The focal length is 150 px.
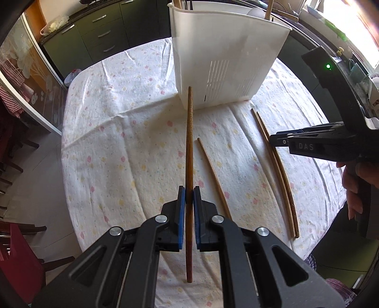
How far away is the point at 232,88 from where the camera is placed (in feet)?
0.638

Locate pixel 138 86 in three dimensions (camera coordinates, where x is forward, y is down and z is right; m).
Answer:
(0.247, -0.133, -0.097)

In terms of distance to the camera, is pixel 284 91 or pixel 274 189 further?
pixel 284 91

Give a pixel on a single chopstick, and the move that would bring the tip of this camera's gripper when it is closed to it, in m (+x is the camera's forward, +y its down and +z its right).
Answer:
(213, 175), offset (0.065, -0.007, 0.034)

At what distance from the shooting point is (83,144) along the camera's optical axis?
20.5cm

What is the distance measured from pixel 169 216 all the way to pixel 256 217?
0.484ft

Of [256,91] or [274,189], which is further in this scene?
[256,91]

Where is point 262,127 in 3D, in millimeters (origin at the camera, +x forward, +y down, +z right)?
(220, -46, 124)

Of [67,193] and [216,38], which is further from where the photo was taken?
[67,193]

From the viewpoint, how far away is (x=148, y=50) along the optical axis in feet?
0.970

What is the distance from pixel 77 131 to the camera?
214 mm

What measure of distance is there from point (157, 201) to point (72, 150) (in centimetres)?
18.2

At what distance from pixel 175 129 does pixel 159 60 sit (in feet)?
0.632

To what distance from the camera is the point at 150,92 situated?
0.239 meters

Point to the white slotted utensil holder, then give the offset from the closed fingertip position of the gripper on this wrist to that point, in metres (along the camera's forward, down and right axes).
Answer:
(220, 64), offset (0.013, -0.141, 0.037)

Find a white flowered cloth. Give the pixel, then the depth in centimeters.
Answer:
(113,147), 20.5 centimeters

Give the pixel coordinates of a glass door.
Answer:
[25,78]

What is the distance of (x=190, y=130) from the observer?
0.459ft

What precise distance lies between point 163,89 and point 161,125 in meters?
0.077

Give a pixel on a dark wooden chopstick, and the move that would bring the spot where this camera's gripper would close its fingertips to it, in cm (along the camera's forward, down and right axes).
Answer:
(189, 147), offset (0.7, -4.2, 0.1)

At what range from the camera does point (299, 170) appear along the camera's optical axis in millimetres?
200

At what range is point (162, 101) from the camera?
233 millimetres

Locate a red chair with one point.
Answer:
(16, 258)
